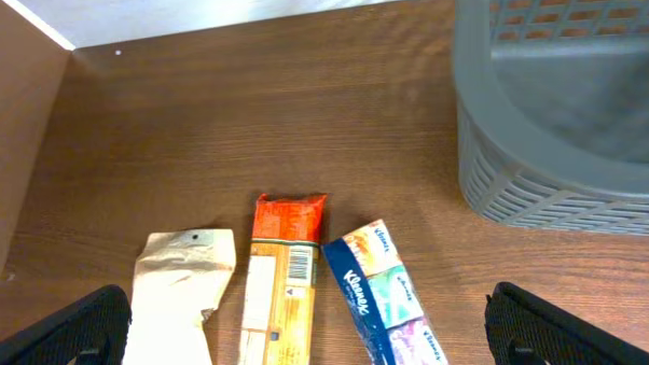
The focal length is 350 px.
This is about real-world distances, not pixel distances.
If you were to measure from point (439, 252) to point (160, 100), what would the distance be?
0.484 meters

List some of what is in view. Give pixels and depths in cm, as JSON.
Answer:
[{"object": "beige pouch", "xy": [182, 298], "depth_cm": 40.6}]

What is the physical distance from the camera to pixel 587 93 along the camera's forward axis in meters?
0.409

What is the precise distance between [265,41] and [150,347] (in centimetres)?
46.3

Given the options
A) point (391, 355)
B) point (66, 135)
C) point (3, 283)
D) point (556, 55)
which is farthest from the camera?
point (66, 135)

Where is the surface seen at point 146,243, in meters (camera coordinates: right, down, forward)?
(-0.250, 0.086, 0.484)

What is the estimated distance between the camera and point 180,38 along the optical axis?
0.605 m

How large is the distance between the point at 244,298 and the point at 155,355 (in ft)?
0.374

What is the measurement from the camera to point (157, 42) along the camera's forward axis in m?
0.612

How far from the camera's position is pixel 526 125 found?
154 mm

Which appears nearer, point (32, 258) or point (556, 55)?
point (556, 55)

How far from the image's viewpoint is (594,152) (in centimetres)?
39.0

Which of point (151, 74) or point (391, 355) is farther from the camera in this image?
point (151, 74)

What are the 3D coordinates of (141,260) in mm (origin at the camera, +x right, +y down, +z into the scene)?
(-235, 100, 443)

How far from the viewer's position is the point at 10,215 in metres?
0.533

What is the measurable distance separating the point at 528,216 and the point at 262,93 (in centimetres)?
39.1

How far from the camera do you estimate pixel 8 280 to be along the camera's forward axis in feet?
1.667

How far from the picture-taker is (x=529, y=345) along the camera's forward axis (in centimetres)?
7.9
